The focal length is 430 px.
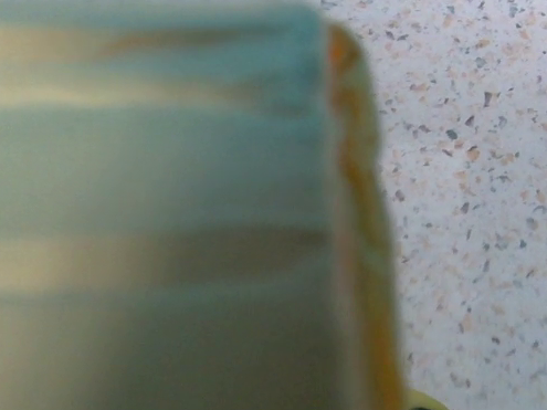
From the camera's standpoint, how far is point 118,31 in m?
0.136

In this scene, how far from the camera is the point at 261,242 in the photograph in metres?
0.119

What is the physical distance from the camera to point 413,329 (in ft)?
0.408

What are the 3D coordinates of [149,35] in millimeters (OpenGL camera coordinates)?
(-39, 54, -135)

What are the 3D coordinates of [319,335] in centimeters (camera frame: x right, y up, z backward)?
(1.2, -3.4, -11.5)

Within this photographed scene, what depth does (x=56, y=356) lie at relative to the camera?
0.108 meters

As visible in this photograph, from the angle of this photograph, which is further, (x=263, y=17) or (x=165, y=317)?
(x=263, y=17)

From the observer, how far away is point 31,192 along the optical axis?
0.118 metres

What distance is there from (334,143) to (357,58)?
0.096 feet

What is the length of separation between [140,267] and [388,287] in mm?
69

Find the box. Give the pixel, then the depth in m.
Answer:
(117, 241), 0.115 m

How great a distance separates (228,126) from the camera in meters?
0.126

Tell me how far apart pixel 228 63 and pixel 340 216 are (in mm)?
58

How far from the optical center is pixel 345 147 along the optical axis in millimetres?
129

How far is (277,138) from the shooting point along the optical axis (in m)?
0.127

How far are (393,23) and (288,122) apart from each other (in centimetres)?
4.7

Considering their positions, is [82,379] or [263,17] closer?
[82,379]
